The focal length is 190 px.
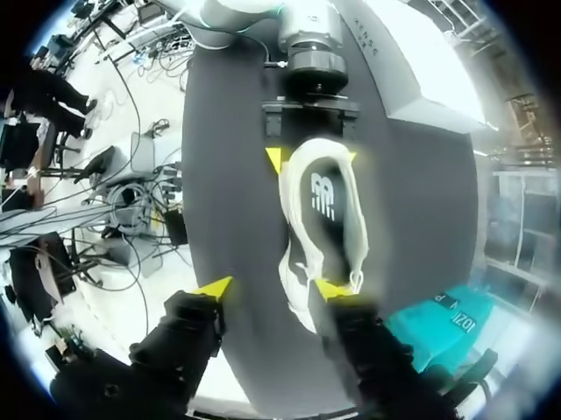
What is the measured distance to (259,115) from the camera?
0.850 feet

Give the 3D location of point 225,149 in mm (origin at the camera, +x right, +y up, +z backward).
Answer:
(-74, 95, -263)

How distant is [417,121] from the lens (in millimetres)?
248

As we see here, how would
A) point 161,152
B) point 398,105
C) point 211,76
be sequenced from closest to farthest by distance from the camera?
point 398,105 → point 211,76 → point 161,152

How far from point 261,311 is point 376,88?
46.0cm

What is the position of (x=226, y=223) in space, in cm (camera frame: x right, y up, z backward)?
(-7.3, -1.7, -27.3)

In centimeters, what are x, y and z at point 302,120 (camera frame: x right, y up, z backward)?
(4.3, 14.1, -25.8)

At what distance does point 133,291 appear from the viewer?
1097 millimetres

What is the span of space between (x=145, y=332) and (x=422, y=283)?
6.659 feet

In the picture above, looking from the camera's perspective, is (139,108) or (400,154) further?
(139,108)

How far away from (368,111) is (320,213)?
207 millimetres

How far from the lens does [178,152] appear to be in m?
0.89

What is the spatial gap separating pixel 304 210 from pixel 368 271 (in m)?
0.17

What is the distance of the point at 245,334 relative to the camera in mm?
294

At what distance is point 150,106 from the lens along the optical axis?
95.5 cm

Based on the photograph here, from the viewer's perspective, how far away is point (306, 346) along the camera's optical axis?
0.30 m

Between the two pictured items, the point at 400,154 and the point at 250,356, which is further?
the point at 250,356

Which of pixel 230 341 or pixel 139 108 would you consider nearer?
pixel 230 341

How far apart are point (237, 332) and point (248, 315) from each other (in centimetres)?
5.4

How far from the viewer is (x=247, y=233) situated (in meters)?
0.27

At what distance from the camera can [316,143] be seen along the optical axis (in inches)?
6.26

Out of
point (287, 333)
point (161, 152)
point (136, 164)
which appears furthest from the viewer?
point (161, 152)

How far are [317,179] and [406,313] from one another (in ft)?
1.14
